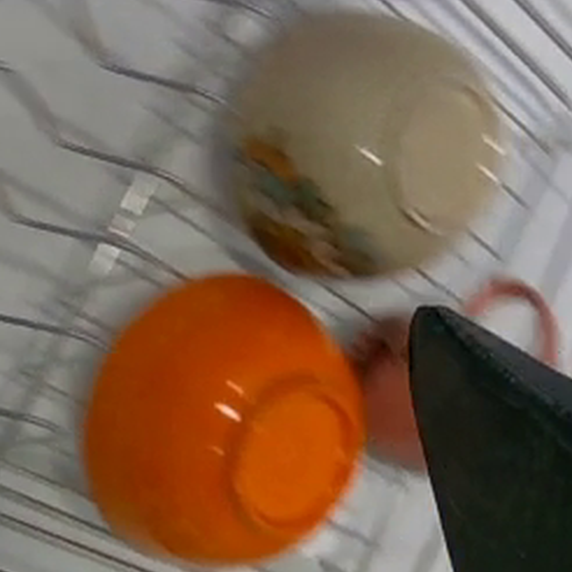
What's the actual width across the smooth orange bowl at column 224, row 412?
11 centimeters.
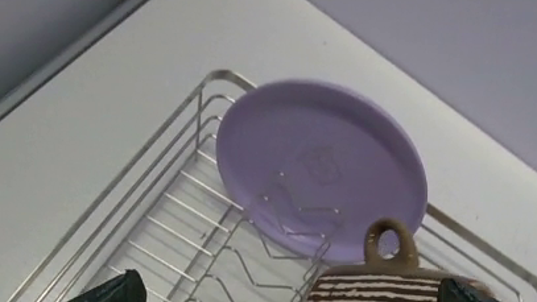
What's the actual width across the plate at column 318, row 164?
20 centimeters.
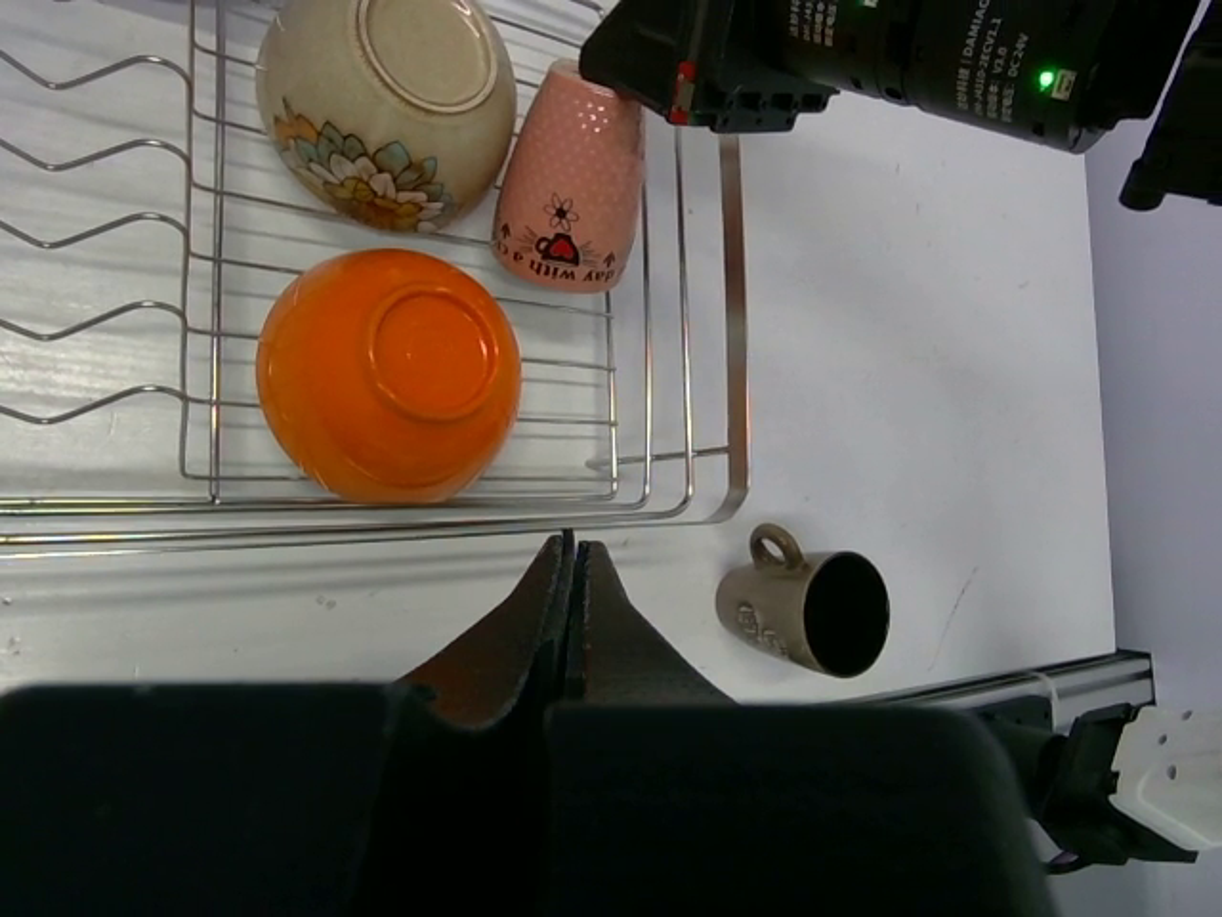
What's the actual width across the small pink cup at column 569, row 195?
6 centimeters.
